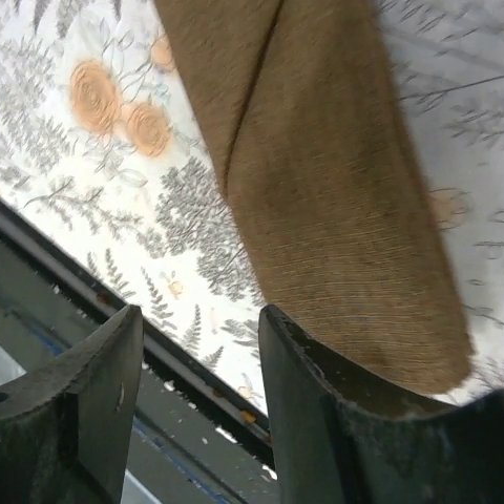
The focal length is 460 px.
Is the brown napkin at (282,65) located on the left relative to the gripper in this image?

No.

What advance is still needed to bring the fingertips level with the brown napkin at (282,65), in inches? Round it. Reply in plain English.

3in in the pointing direction.

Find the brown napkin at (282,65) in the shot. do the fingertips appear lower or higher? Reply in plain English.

In the shot, the fingertips appear lower than the brown napkin at (282,65).

